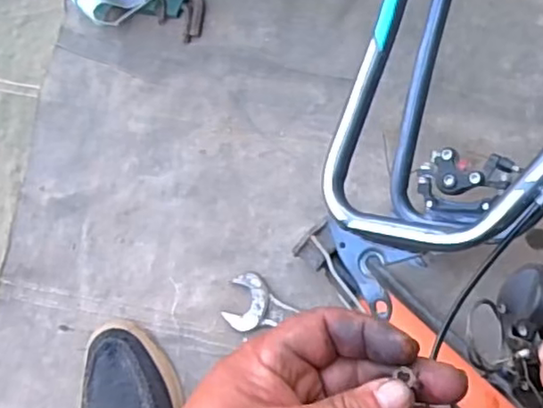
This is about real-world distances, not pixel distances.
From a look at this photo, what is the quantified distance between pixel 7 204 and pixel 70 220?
8.3 centimetres

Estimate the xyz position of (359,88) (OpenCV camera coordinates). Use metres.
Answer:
(0.066, -0.086, 0.455)

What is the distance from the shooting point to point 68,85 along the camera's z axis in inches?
28.10

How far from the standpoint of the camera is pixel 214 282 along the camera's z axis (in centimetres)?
67.2

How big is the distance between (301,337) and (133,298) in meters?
0.453

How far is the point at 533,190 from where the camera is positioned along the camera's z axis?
0.388 metres

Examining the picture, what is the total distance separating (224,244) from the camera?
2.201 ft

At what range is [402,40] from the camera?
0.619 meters

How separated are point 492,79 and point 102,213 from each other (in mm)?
440

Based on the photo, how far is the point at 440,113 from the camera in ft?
1.994

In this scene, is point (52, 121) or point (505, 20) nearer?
point (505, 20)

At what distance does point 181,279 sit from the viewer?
27.15 inches

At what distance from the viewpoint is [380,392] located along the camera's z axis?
263mm

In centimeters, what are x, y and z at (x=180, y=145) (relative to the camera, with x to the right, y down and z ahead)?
(-9.5, -6.4, 69.1)

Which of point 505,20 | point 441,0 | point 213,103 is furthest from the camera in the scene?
point 213,103

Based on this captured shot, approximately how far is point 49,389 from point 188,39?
40.6 cm

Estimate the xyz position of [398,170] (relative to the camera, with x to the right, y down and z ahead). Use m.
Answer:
(0.119, -0.031, 0.572)

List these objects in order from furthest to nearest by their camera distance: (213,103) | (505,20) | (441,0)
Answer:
(213,103) > (505,20) > (441,0)

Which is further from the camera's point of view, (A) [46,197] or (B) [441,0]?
(A) [46,197]

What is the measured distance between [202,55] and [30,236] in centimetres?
27.8

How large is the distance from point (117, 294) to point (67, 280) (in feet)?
0.198

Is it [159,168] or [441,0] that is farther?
[159,168]

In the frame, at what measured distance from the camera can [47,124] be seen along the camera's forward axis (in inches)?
28.63
